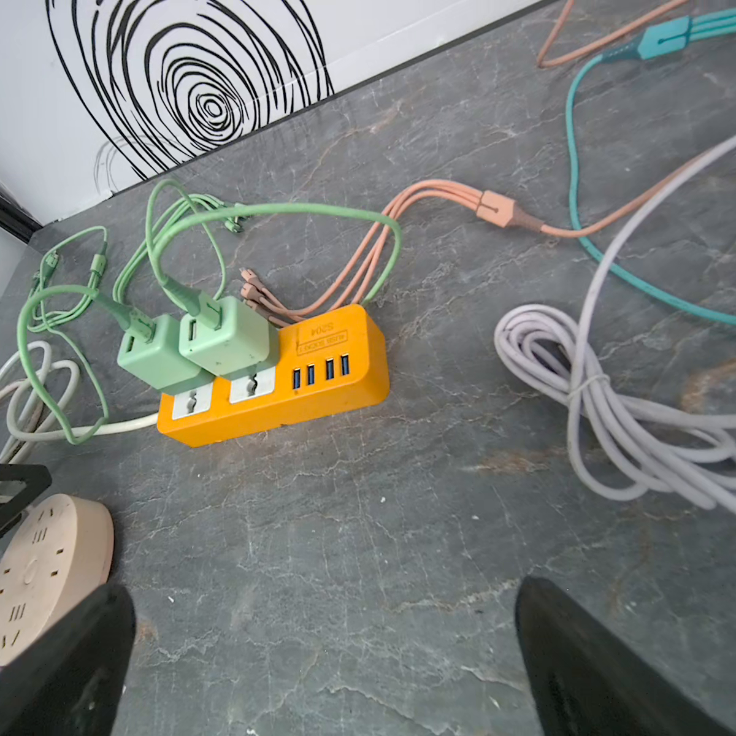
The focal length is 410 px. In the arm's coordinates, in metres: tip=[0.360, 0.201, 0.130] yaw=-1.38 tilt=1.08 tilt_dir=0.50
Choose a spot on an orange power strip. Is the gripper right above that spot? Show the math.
Orange power strip: pixel (330, 376)
Where the gripper would land: (449, 610)
Gap right in the picture ≈ -0.041 m
Gap up in the picture ≈ 0.107 m
Picture right, in the arm's axes = (cos(yaw), sin(yaw)) = (cos(-1.38), sin(-1.38)) = (0.190, -0.982)
Picture up, in the arm's axes = (-sin(yaw), cos(yaw)) = (0.982, 0.190)
Move = gap right * picture right + gap up * picture up = -0.041 * (0.190, -0.982) + 0.107 * (0.982, 0.190) = (0.097, 0.061) m
Goal = tip + move = (0.360, 0.201) + (0.097, 0.061) = (0.457, 0.262) m
Distance to move = sqrt(0.097^2 + 0.061^2) = 0.115 m
Lined up (within 0.02 m)? 0.115 >= 0.02, so no
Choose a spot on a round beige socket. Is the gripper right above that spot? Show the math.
Round beige socket: pixel (56, 560)
Where the gripper would land: (449, 610)
Gap right in the picture ≈ -0.253 m
Gap up in the picture ≈ 0.031 m
Picture right, in the arm's axes = (cos(yaw), sin(yaw)) = (cos(-1.38), sin(-1.38)) = (0.190, -0.982)
Picture up, in the arm's axes = (-sin(yaw), cos(yaw)) = (0.982, 0.190)
Move = gap right * picture right + gap up * picture up = -0.253 * (0.190, -0.982) + 0.031 * (0.982, 0.190) = (-0.018, 0.254) m
Goal = tip + move = (0.360, 0.201) + (-0.018, 0.254) = (0.342, 0.455) m
Distance to move = sqrt((-0.018)^2 + 0.254^2) = 0.255 m
Lined up (within 0.02 m)? 0.255 >= 0.02, so no
